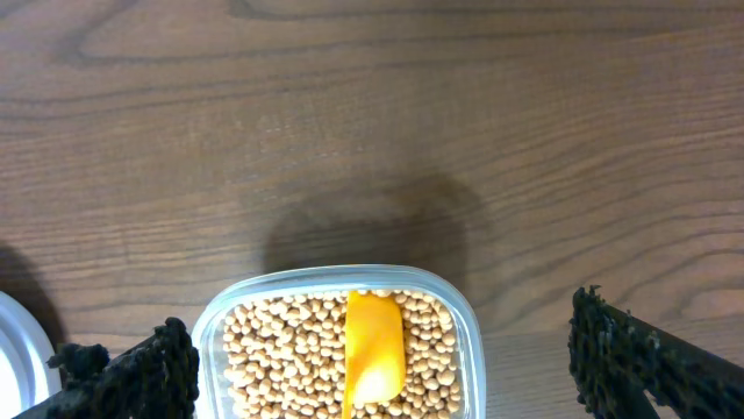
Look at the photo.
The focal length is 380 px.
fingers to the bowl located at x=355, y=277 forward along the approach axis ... 10.1 cm
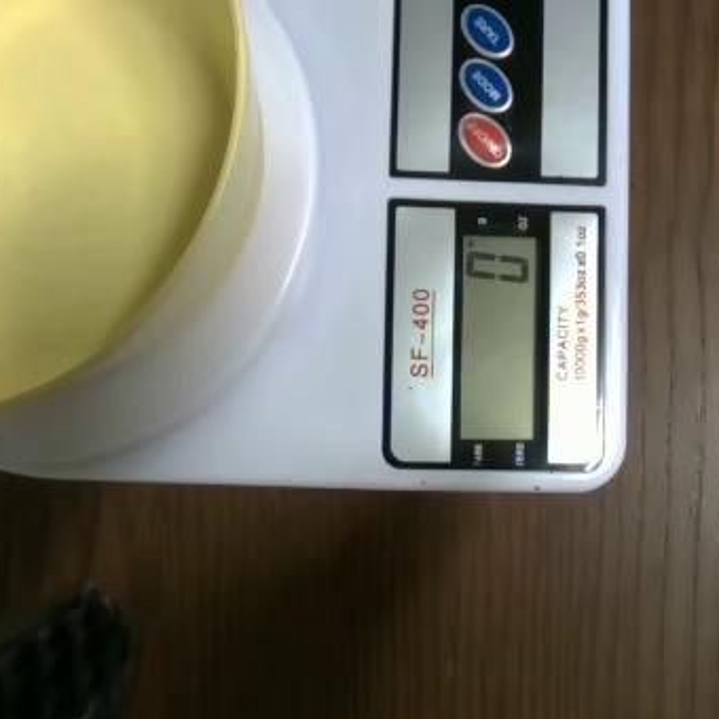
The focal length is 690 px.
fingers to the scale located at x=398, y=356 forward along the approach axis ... 8.8 cm
